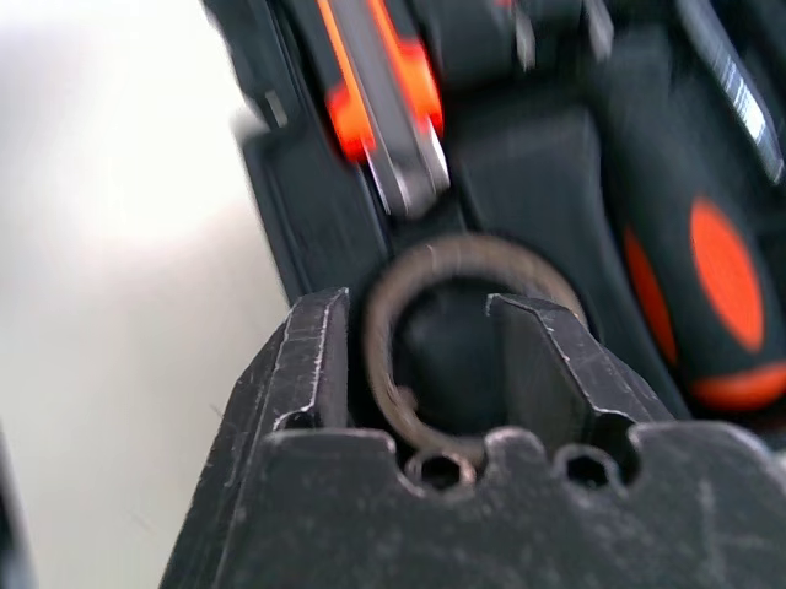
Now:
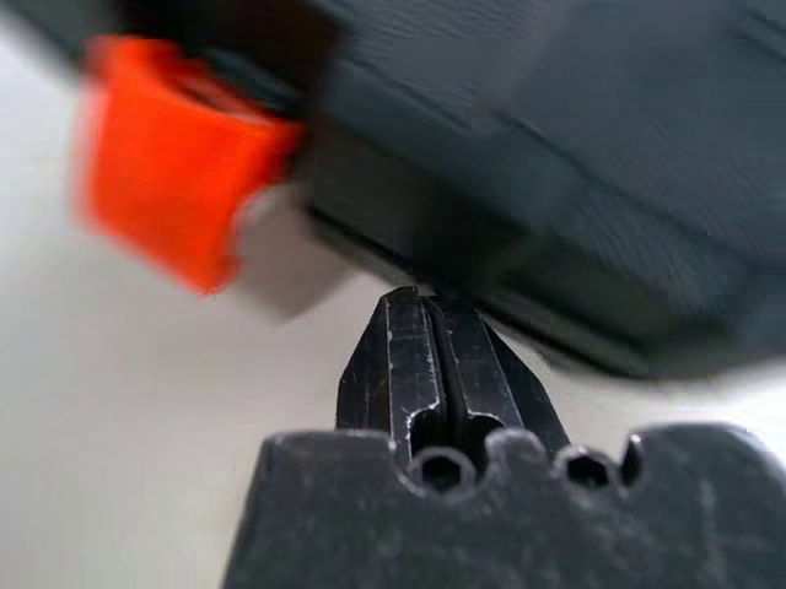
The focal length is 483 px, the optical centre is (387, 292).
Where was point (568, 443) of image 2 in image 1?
on the gripper
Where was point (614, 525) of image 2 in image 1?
on the gripper
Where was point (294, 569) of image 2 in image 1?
on the gripper
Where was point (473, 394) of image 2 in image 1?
on the gripper
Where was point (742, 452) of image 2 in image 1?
on the gripper
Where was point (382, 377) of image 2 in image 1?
on the gripper
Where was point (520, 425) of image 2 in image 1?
on the gripper
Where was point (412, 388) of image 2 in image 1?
on the gripper
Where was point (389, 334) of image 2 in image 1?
on the gripper
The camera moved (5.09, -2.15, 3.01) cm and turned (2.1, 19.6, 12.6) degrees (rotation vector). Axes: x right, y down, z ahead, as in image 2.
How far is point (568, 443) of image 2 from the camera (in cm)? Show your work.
Same point in image 1: it moves with the camera, so can't triangulate
Estimated depth ~ 6.0 cm
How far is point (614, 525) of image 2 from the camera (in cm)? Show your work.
Same point in image 1: it moves with the camera, so can't triangulate
Estimated depth ~ 4.6 cm
